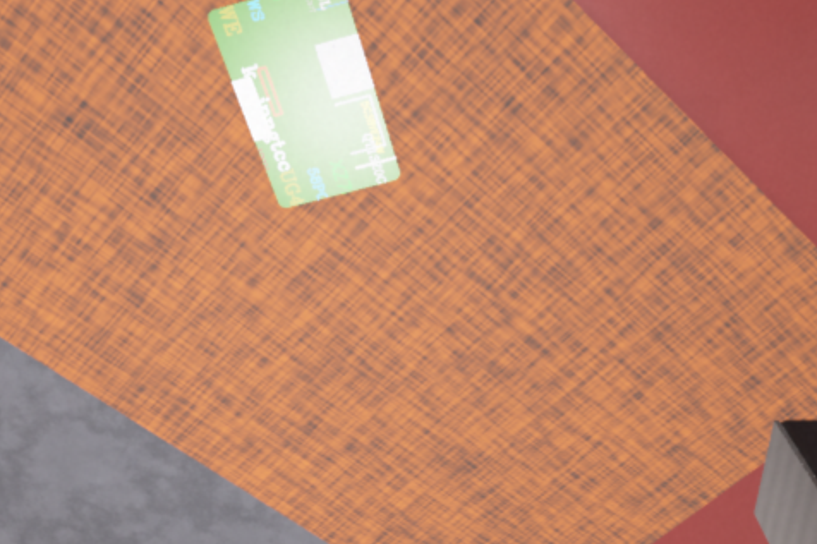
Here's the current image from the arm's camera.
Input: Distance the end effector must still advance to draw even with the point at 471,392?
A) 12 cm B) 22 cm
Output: B) 22 cm
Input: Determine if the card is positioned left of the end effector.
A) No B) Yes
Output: B) Yes
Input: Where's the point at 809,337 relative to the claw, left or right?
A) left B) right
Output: B) right
